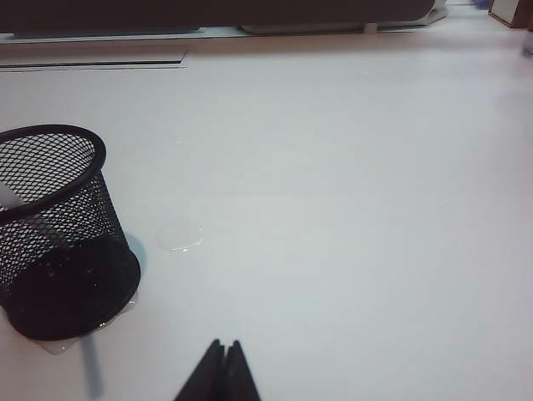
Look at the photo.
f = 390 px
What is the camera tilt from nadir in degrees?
52°

